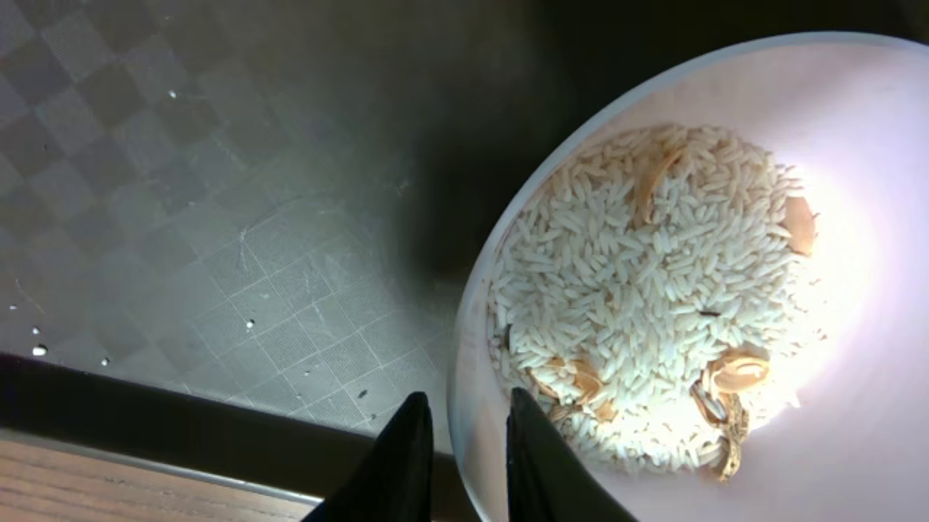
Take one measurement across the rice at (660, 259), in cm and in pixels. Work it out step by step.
Real size ~ 8.8 cm
Opposite edges: (641, 470), (674, 123)
Size in the image = sqrt((674 - 641)**2 + (470 - 123)**2) = 349 px
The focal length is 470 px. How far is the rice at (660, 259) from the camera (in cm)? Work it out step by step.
Distance = focal length * real size / size in the image = 470 * 8.8 / 349 = 11.9 cm
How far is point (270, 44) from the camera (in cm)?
11.1
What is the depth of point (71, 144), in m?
0.113
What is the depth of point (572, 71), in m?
0.117
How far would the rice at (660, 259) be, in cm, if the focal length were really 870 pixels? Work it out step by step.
Distance = focal length * real size / size in the image = 870 * 8.8 / 349 = 21.9 cm
